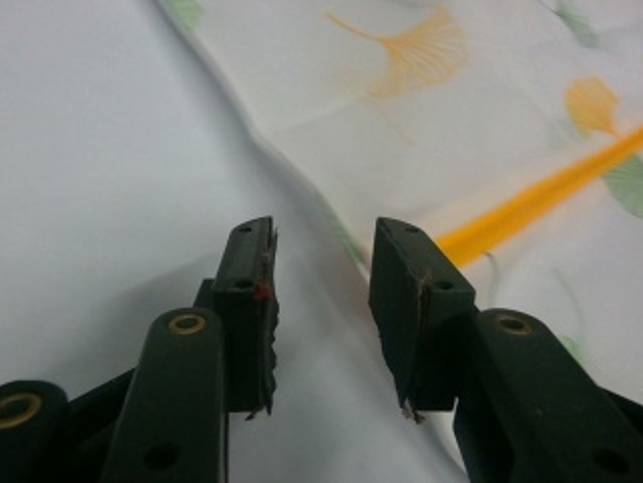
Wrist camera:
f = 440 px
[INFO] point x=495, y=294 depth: 16 centimetres
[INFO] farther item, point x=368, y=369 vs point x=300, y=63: point x=300, y=63
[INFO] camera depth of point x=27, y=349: 11 centimetres
